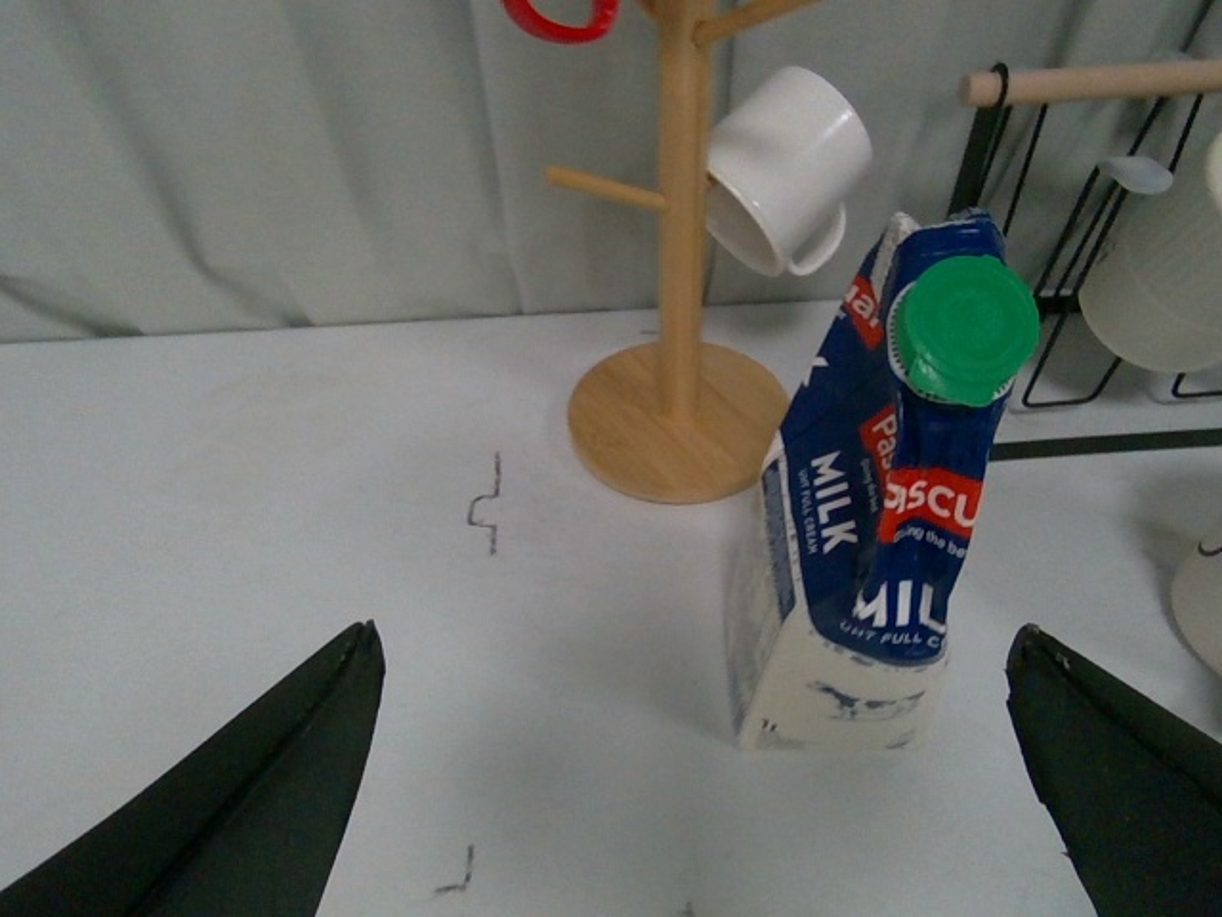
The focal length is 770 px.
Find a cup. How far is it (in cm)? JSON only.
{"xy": [791, 151], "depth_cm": 32.3}
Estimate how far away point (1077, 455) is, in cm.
40.7
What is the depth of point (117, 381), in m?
0.489
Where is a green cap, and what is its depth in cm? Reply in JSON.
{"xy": [965, 323], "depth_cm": 16.3}
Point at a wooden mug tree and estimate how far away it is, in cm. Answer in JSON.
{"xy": [676, 415], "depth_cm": 41.5}
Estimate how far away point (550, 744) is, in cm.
31.4
